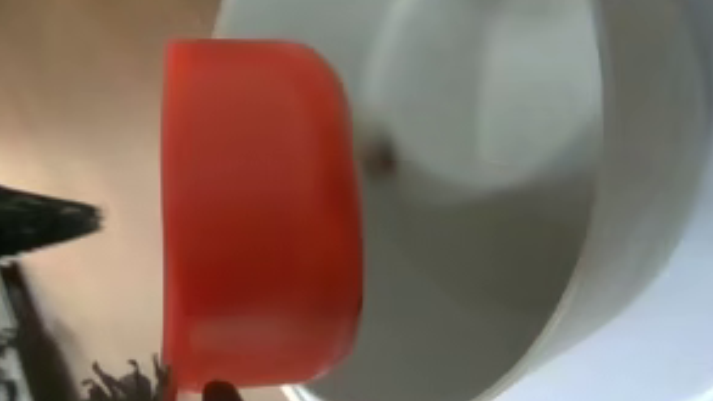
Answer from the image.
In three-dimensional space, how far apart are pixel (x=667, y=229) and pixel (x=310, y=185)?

8.1 cm

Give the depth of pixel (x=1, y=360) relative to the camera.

58.6 cm

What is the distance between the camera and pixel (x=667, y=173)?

14.8 cm

